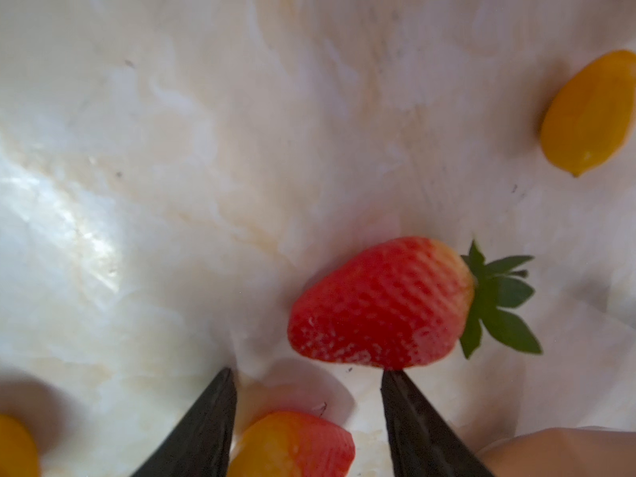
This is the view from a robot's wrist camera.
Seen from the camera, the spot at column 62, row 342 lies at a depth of 6.9 centimeters.
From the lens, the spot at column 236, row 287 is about 8.1 centimeters away.
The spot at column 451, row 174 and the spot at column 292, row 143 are 6.0 centimeters apart.
